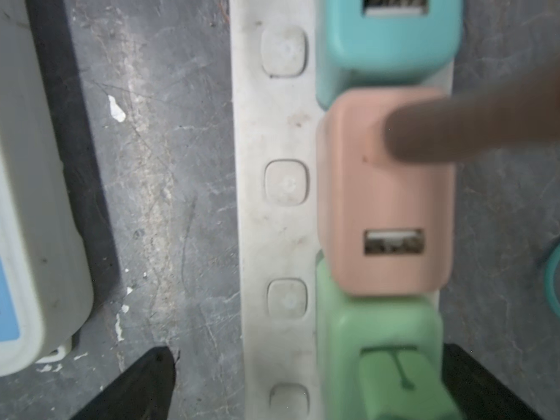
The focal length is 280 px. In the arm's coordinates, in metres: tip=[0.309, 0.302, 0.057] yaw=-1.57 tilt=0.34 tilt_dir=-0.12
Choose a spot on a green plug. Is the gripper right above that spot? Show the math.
Green plug: pixel (385, 331)
Where the gripper would land: (297, 329)
Gap right in the picture ≈ 0.017 m
Gap up in the picture ≈ 0.028 m
Picture right, in the arm's axes = (cos(yaw), sin(yaw)) = (cos(-1.57), sin(-1.57)) = (0.001, -1.000)
Picture up, in the arm's axes = (-sin(yaw), cos(yaw)) = (1.000, 0.001)
Move = gap right × picture right + gap up × picture up = 0.017 × (0.001, -1.000) + 0.028 × (1.000, 0.001) = (0.028, -0.017) m
Goal = tip + move = (0.309, 0.302) + (0.028, -0.017) = (0.337, 0.285) m
Distance to move = √(0.028² + (-0.017)²) = 0.033 m
Lined up (within 0.02 m)? 0.033 ≥ 0.02, so no
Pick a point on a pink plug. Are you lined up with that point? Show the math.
Pink plug: pixel (385, 200)
Where the gripper would land: (297, 329)
Gap right in the picture ≈ 0.016 m
Gap up in the picture ≈ 0.054 m
Picture right, in the arm's axes = (cos(yaw), sin(yaw)) = (cos(-1.57), sin(-1.57)) = (0.001, -1.000)
Picture up, in the arm's axes = (-sin(yaw), cos(yaw)) = (1.000, 0.001)
Move = gap right × picture right + gap up × picture up = 0.016 × (0.001, -1.000) + 0.054 × (1.000, 0.001) = (0.054, -0.016) m
Goal = tip + move = (0.309, 0.302) + (0.054, -0.016) = (0.363, 0.286) m
Distance to move = √(0.054² + (-0.016)²) = 0.056 m
Lined up (within 0.02 m)? 0.056 ≥ 0.02, so no
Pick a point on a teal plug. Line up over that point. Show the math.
Teal plug: pixel (389, 33)
Where the gripper would land: (297, 329)
Gap right in the picture ≈ 0.015 m
Gap up in the picture ≈ 0.083 m
Picture right, in the arm's axes = (cos(yaw), sin(yaw)) = (cos(-1.57), sin(-1.57)) = (0.001, -1.000)
Picture up, in the arm's axes = (-sin(yaw), cos(yaw)) = (1.000, 0.001)
Move = gap right × picture right + gap up × picture up = 0.015 × (0.001, -1.000) + 0.083 × (1.000, 0.001) = (0.083, -0.015) m
Goal = tip + move = (0.309, 0.302) + (0.083, -0.015) = (0.392, 0.287) m
Distance to move = √(0.083² + (-0.015)²) = 0.084 m
Lined up already (within 0.02 m)? 0.084 ≥ 0.02, so no
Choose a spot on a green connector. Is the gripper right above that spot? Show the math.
Green connector: pixel (402, 383)
Where the gripper would land: (297, 329)
Gap right in the picture ≈ 0.018 m
Gap up in the picture ≈ 0.023 m (measured in the arm's xy plane; from this camera angle, the point appears below the landing spot)
Picture right, in the arm's axes = (cos(yaw), sin(yaw)) = (cos(-1.57), sin(-1.57)) = (0.001, -1.000)
Picture up, in the arm's axes = (-sin(yaw), cos(yaw)) = (1.000, 0.001)
Move = gap right × picture right + gap up × picture up = 0.018 × (0.001, -1.000) + 0.023 × (1.000, 0.001) = (0.023, -0.018) m
Goal = tip + move = (0.309, 0.302) + (0.023, -0.018) = (0.332, 0.284) m
Distance to move = √(0.023² + (-0.018)²) = 0.029 m
Lined up (within 0.02 m)? 0.029 ≥ 0.02, so no
